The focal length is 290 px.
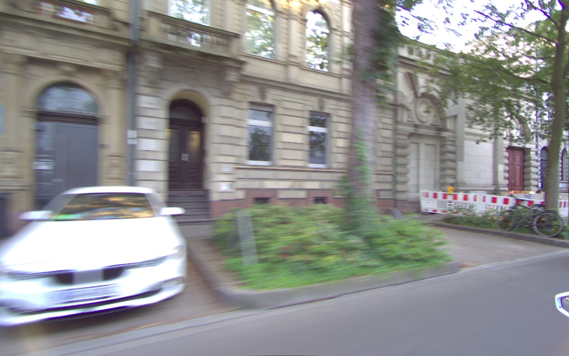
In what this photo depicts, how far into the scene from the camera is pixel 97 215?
4117mm

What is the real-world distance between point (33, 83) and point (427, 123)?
15757 mm

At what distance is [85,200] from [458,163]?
53.8ft

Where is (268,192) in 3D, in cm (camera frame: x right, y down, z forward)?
(-65, 43, 1049)

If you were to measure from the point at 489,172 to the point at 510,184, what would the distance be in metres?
3.17

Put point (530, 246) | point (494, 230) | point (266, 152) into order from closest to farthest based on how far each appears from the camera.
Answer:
1. point (530, 246)
2. point (494, 230)
3. point (266, 152)

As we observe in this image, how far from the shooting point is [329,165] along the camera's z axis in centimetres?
1187

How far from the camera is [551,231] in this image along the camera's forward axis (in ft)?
27.0

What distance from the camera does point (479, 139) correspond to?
13791mm

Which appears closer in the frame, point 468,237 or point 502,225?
point 468,237

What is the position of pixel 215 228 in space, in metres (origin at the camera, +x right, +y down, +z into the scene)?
(-1.65, 1.08, 6.81)

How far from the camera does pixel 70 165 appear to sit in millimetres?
8157

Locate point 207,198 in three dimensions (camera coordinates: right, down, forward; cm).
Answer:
(-267, 58, 978)

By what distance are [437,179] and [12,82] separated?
17005 mm

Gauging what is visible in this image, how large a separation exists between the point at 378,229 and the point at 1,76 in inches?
367

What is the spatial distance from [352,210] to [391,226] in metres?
0.83

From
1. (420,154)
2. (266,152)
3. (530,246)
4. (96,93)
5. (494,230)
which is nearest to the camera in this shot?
(530,246)

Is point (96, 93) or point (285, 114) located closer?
point (96, 93)

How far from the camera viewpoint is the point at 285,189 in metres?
10.8

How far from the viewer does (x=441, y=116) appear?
50.2 feet

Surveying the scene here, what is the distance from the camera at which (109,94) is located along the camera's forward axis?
817 centimetres

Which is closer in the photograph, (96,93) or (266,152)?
(96,93)

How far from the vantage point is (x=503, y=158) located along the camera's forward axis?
17.7 m
